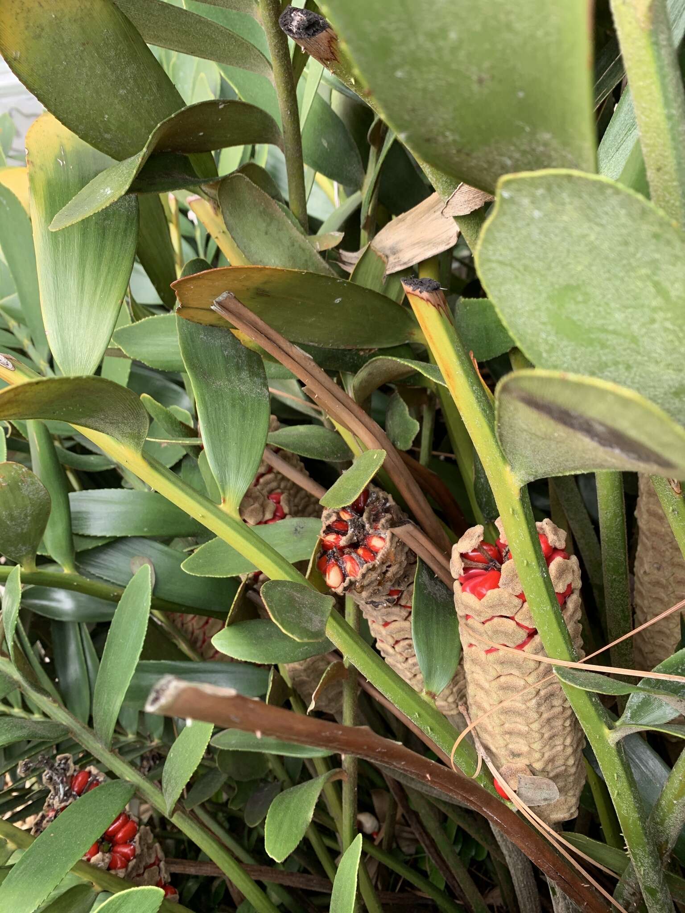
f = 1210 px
How wide does the oval green leaf at (76, 250) measure? -> For the oval green leaf at (76, 250), the width is 55 millimeters.
How long do you think the oval green leaf at (76, 250) is? -> The actual length of the oval green leaf at (76, 250) is close to 138 millimeters.
Tell me which of the cluster of red seeds at (114, 833) and the oval green leaf at (76, 250) is more distant from the lens. -> Depth comparison of the cluster of red seeds at (114, 833) and the oval green leaf at (76, 250): the farther is the cluster of red seeds.
